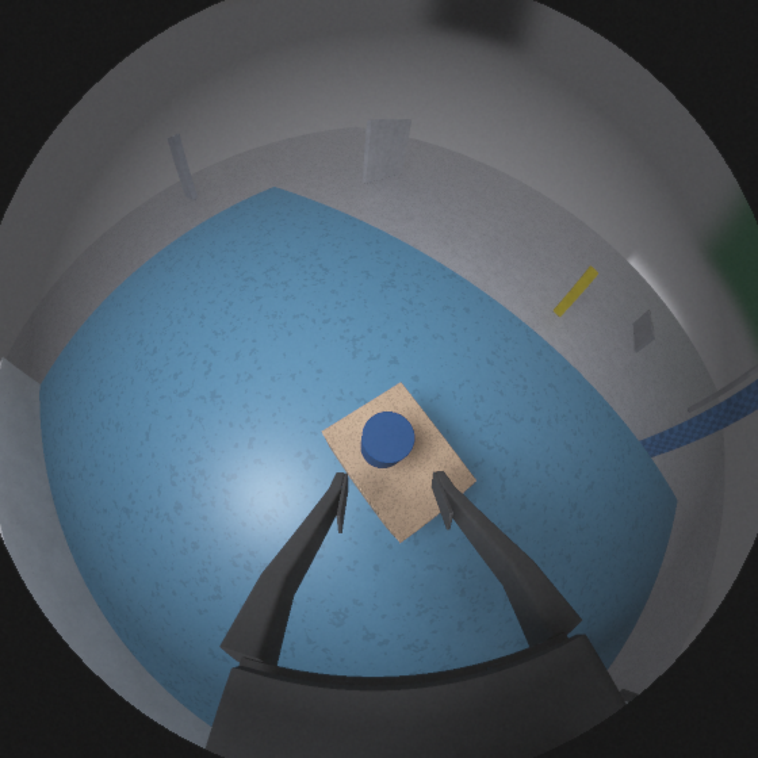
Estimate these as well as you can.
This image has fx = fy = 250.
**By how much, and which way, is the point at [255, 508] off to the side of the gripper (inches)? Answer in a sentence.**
In the left-right direction, the point at [255, 508] is displaced from the claw by 5 inches left.

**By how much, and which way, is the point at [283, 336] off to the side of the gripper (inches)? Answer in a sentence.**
In the left-right direction, the point at [283, 336] is displaced from the claw by 5 inches left.

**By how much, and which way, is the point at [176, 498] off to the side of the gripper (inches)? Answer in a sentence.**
In the left-right direction, the point at [176, 498] is displaced from the claw by 9 inches left.

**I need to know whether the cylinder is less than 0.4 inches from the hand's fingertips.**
no

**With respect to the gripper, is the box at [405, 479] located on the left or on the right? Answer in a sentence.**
In the photo, the box is found to the right of the gripper.

